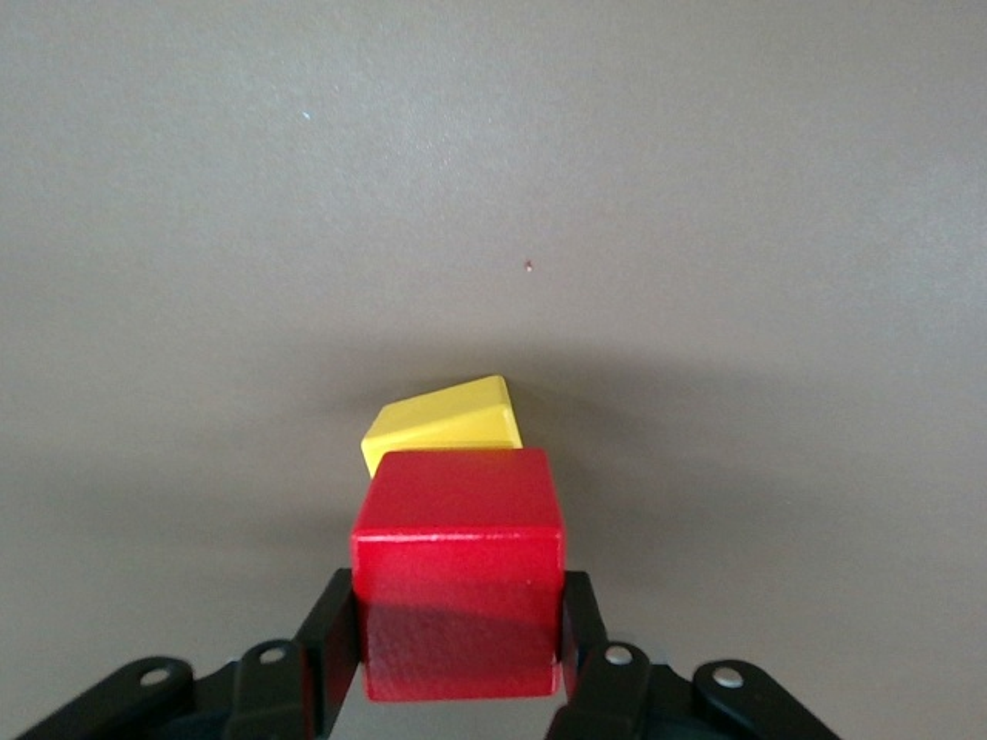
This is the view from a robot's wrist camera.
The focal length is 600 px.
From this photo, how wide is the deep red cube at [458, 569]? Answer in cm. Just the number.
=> 5.1
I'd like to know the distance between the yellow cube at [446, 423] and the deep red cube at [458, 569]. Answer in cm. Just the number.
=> 5.8
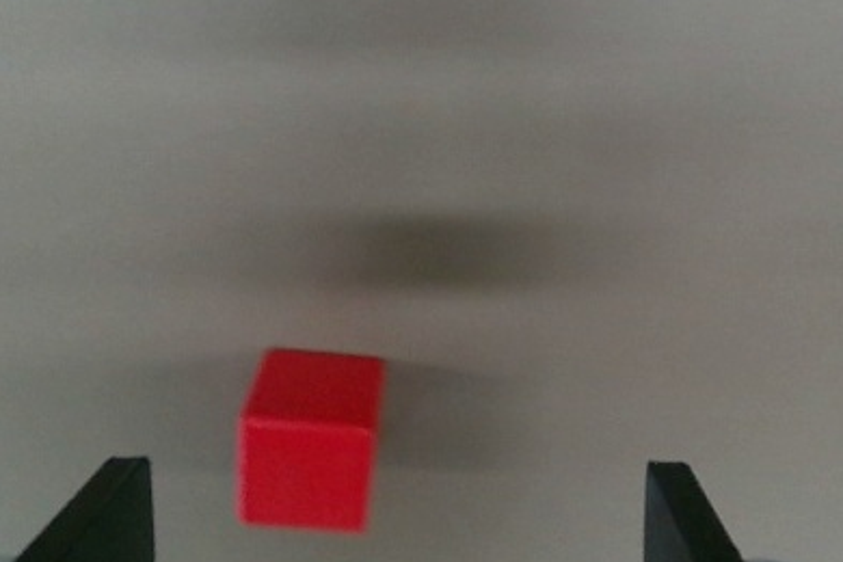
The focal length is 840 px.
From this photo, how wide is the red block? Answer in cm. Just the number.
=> 5.0
